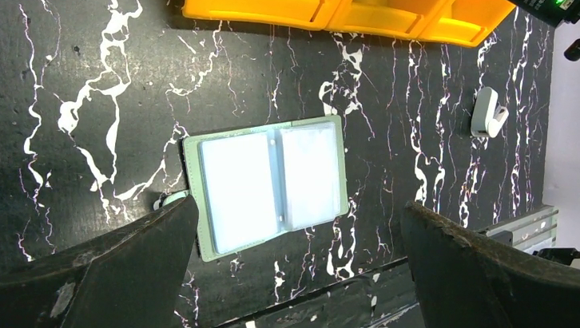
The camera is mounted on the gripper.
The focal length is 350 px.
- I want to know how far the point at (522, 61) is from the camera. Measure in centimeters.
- Estimated at 54.9 cm.
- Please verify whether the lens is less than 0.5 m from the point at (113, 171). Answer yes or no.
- Yes
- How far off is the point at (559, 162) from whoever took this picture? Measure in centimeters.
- Maybe 66.1 cm.
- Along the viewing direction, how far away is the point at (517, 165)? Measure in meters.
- The depth is 0.579 m.
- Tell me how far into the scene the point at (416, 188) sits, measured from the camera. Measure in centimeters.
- Looks like 43.4 cm.
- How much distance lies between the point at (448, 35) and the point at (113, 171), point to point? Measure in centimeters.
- I'd say 36.9 cm.
